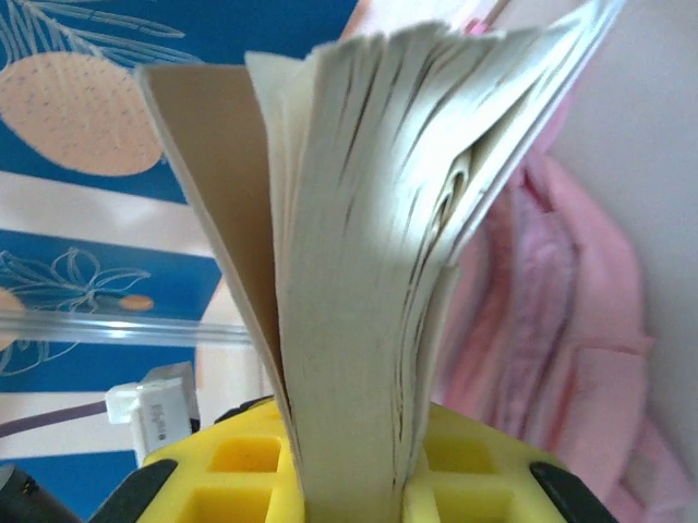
### What depth does the camera see the surface at x=443, y=263 at? Answer in centimetres. No need to be exact.
6 cm

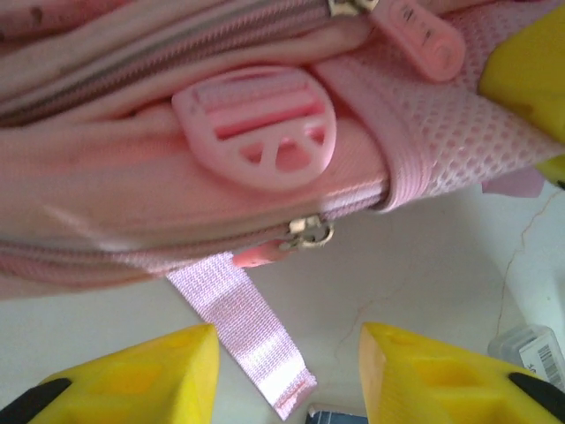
### What depth does the camera see the surface at x=540, y=268 at? Answer in centimetres. No need to be exact.
25 cm

